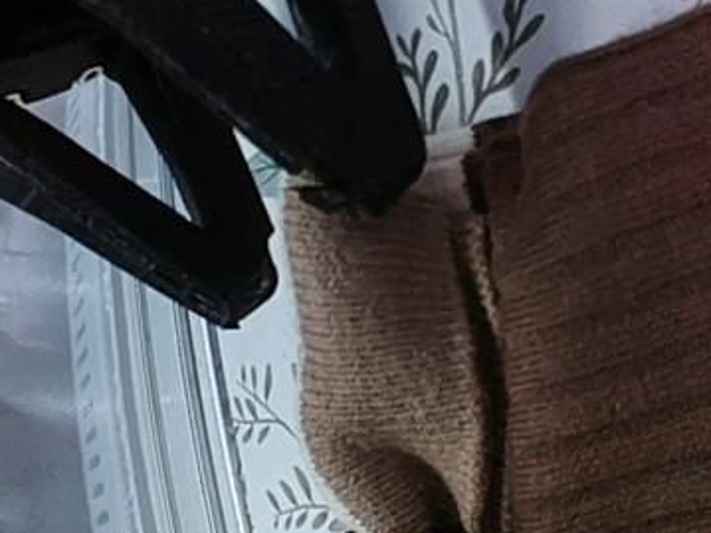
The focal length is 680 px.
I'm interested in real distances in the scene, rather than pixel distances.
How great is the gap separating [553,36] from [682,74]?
27mm

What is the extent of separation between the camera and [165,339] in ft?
0.66

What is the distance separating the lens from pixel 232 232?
0.364 ft

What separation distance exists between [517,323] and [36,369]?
31.8 cm

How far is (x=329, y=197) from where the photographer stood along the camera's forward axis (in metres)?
0.09

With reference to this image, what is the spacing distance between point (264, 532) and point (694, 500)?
0.358 feet

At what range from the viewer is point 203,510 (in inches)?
6.87

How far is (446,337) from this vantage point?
90mm

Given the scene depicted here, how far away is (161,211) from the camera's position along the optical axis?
10.4 centimetres

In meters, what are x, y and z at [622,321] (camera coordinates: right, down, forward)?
(0.031, 0.007, 0.075)

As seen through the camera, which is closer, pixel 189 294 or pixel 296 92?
pixel 296 92

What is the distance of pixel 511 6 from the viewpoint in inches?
4.07

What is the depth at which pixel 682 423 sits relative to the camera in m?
0.07

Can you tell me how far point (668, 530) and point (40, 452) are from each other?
33.5 centimetres

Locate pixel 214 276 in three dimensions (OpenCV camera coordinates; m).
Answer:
(-0.022, 0.002, 0.105)

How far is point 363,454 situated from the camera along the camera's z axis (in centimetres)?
8.9

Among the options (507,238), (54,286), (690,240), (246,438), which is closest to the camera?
(690,240)

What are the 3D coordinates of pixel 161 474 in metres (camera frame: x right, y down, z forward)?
(-0.060, 0.064, 0.197)

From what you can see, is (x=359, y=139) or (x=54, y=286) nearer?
(x=359, y=139)

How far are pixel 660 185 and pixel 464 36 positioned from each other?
0.170 ft

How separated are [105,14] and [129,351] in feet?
0.56

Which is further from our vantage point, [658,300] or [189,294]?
[189,294]

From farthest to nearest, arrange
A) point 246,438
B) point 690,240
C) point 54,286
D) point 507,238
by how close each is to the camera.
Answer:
1. point 54,286
2. point 246,438
3. point 507,238
4. point 690,240
